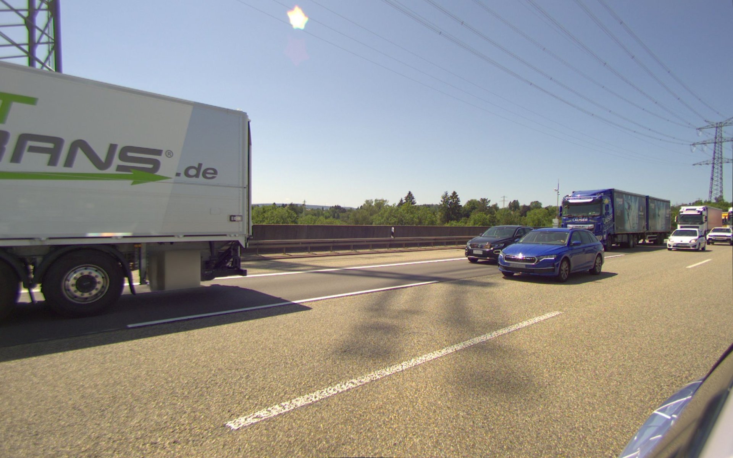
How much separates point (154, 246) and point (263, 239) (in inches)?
414

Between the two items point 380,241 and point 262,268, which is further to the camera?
point 380,241

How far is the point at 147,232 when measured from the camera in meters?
6.69

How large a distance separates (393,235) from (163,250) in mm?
16863

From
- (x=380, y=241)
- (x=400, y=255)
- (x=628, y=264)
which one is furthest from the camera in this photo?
(x=380, y=241)

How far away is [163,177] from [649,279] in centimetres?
1261

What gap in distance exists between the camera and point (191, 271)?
25.5 ft

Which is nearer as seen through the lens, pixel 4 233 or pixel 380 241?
pixel 4 233

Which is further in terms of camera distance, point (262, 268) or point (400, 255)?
point (400, 255)

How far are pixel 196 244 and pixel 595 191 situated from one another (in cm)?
2471

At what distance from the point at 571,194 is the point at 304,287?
880 inches

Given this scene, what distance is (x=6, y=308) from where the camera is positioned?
260 inches

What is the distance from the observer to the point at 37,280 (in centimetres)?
597

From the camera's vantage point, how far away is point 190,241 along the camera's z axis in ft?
24.5

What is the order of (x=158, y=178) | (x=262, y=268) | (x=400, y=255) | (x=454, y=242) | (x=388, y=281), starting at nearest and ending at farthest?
(x=158, y=178), (x=388, y=281), (x=262, y=268), (x=400, y=255), (x=454, y=242)

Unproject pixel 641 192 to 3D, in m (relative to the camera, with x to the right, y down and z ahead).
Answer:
(21.04, -2.34, 28.44)

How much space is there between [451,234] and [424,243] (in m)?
3.04

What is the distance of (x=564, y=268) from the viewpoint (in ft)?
33.7

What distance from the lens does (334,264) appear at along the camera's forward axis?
14089 mm

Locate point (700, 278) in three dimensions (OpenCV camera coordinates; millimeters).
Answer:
(9834, 1512, 10991)

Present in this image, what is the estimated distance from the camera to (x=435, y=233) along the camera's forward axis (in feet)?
84.3

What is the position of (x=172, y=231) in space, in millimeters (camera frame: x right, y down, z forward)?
(-3366, 121, 6741)

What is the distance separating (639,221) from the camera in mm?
27982
